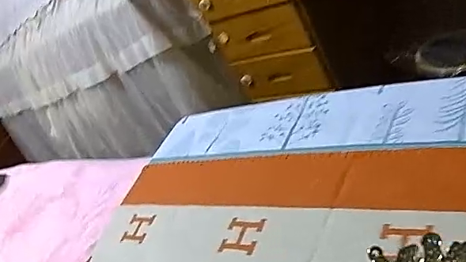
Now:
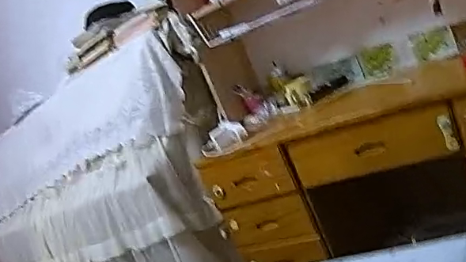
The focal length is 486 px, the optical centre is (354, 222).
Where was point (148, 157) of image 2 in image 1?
out of view
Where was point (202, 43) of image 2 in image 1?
out of view
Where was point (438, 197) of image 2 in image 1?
[447, 11]
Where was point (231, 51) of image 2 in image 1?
out of view
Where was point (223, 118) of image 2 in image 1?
out of view
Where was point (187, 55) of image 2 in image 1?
out of view
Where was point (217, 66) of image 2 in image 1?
out of view
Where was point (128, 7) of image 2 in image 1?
out of view
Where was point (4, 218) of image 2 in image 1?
out of view
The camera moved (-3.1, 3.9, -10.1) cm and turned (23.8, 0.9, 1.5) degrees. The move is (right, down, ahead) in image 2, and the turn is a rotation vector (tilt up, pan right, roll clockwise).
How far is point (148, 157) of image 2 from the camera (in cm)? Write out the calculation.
Same point in image 1: out of view, so can't triangulate
Depth ≈ 151.8 cm
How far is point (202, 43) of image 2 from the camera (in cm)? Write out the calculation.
Same point in image 1: out of view, so can't triangulate
Depth ≈ 151.8 cm
